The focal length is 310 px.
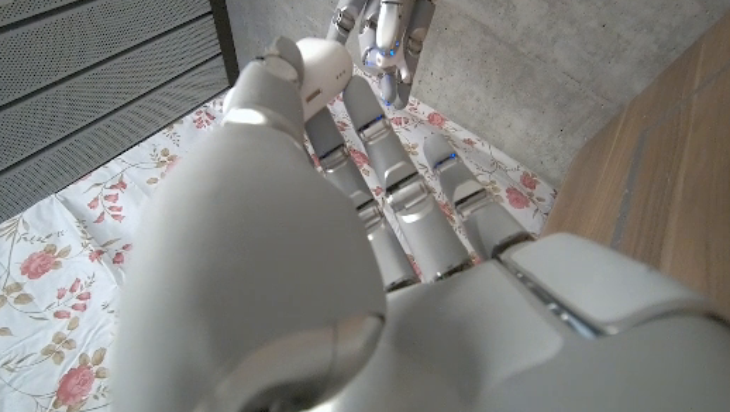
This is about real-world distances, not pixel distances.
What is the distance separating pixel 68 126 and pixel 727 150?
179.7cm

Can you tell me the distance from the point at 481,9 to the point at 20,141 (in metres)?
1.588

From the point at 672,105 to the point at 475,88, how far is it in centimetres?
47.8

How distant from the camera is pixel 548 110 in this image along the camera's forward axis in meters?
0.872

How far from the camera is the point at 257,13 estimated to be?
135.9cm

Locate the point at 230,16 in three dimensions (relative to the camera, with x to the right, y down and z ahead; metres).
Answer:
(-0.648, -0.838, 1.503)

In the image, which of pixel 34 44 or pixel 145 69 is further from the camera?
pixel 145 69

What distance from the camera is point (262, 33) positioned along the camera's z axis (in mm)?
1411

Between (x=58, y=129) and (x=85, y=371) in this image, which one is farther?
(x=58, y=129)

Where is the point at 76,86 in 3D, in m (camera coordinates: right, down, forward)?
(-1.078, -0.409, 1.159)

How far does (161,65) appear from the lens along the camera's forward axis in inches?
54.31

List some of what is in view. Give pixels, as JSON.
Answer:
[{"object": "case", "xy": [316, 75]}]

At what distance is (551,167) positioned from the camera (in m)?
0.966

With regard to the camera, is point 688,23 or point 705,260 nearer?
point 705,260

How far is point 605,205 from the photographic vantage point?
541 mm

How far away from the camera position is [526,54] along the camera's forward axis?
822 millimetres

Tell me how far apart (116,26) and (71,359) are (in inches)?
45.94

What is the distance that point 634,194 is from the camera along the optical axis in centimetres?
48.0
